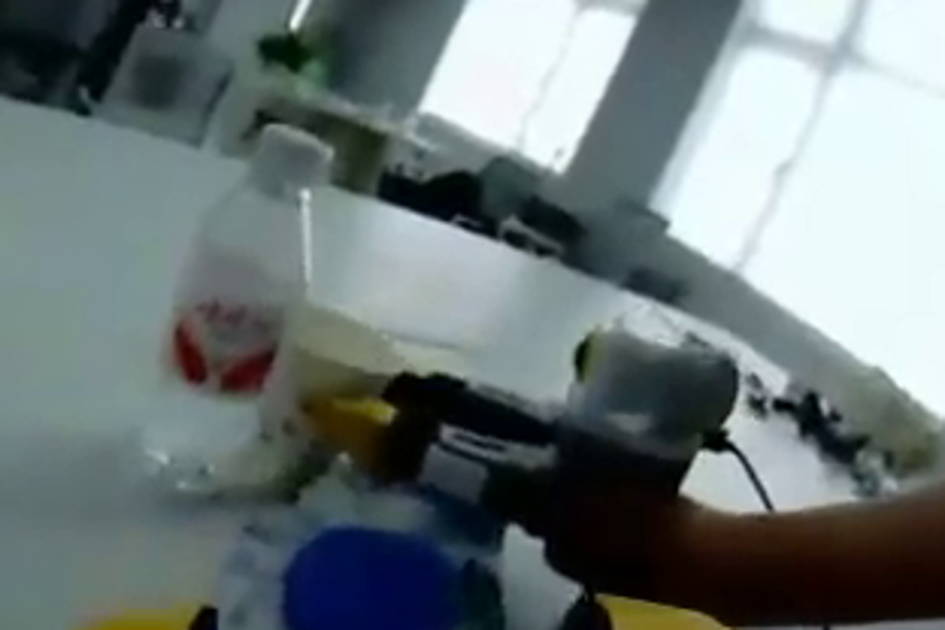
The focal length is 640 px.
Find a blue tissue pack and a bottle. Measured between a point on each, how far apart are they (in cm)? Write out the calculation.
Blue tissue pack: pixel (361, 619), depth ~ 25.9 cm
Bottle: pixel (246, 271), depth ~ 26.0 cm
Gap across the image ~ 15.6 cm
Depth gap = 26.0 - 25.9 = 0.1 cm
Total distance = sqrt(gap across the image**2 + depth gap**2) = sqrt(15.6**2 + 0.1**2) = 15.6 cm
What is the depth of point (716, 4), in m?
2.643
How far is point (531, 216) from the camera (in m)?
2.977
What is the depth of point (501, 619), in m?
0.297
